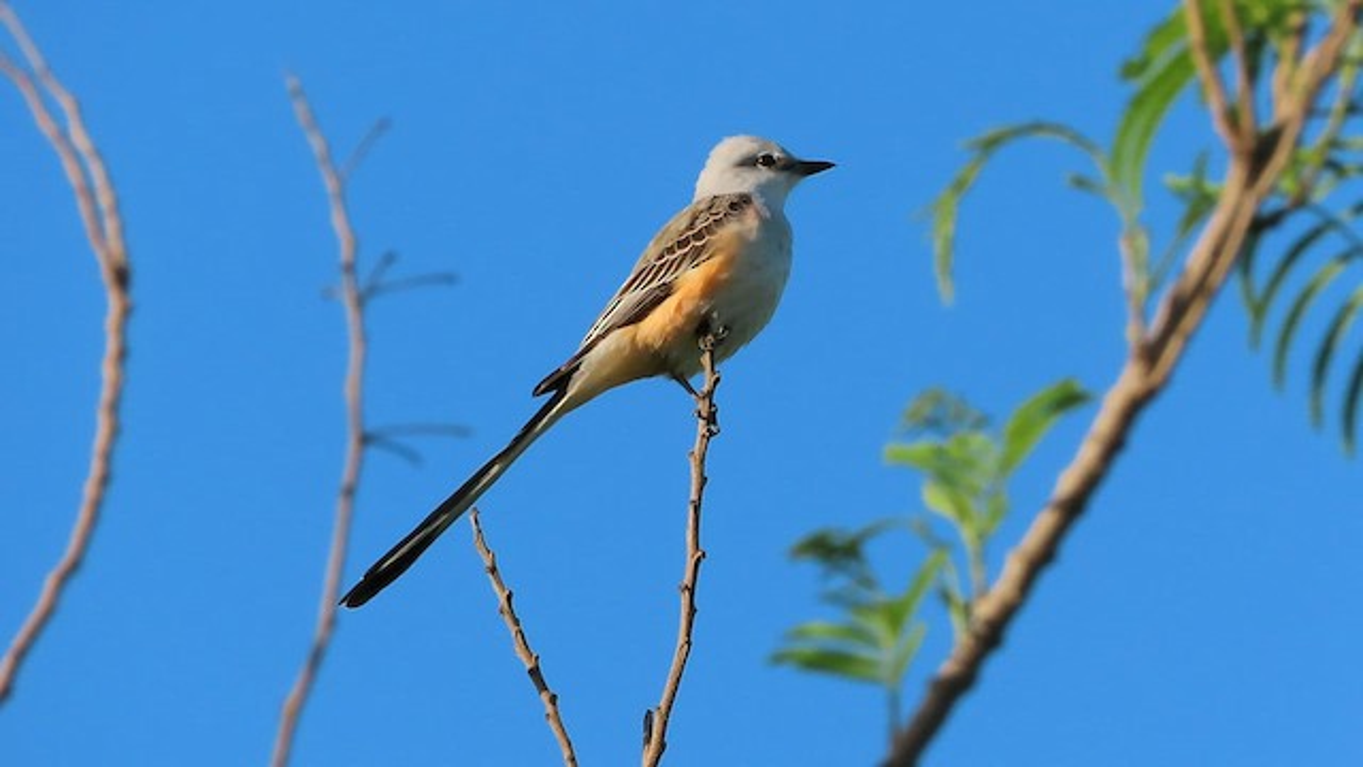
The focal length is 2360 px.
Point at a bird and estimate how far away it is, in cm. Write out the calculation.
Location: (657, 312)
Opposite edges: (346, 606), (831, 162)
Apparent span = √((831 − 346)² + (606 − 162)²) = 658 px
Actual span ≈ 24.0 cm
Depth = focal length × actual span ÷ apparent span = 2360 × 24.0 ÷ 658 = 86.1 cm
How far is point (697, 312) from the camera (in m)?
0.848
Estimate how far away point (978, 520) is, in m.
0.383
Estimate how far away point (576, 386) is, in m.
0.856
